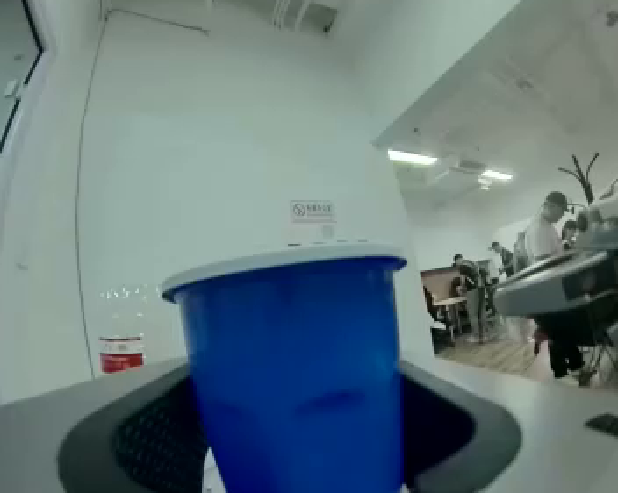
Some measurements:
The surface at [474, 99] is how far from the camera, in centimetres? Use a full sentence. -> The surface at [474, 99] is at a depth of 288 centimetres.
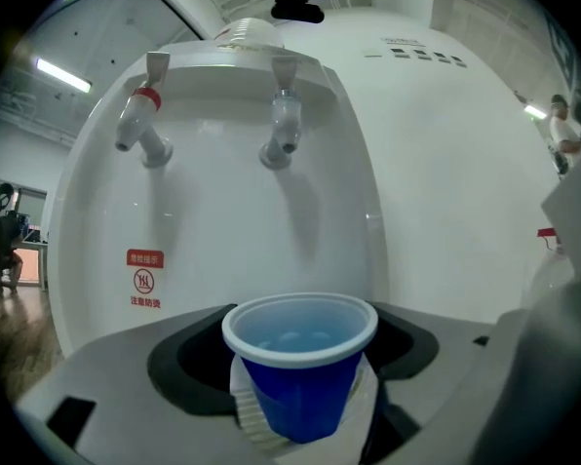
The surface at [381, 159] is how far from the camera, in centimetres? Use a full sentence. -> The surface at [381, 159] is at a depth of 35 centimetres.
